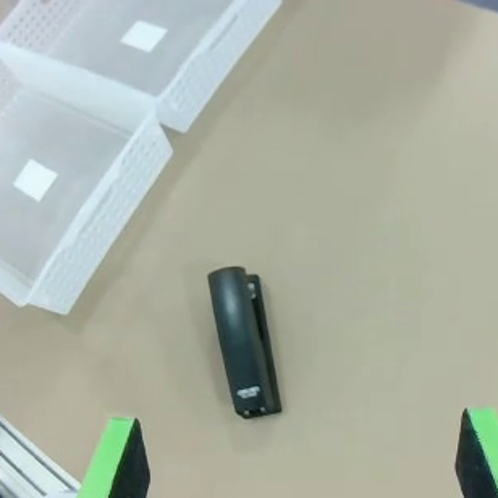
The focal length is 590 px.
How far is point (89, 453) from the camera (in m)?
0.478
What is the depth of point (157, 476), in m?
0.459
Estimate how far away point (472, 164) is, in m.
0.498
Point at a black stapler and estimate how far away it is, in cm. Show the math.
Location: (241, 343)
Opposite edges: (231, 267), (257, 415)
Apparent size = √((257 - 231)² + (415 - 267)²) = 150 px
Real size ≈ 11.7 cm
Distance from the camera = focal length × real size / apparent size = 590 × 11.7 / 150 = 46.0 cm
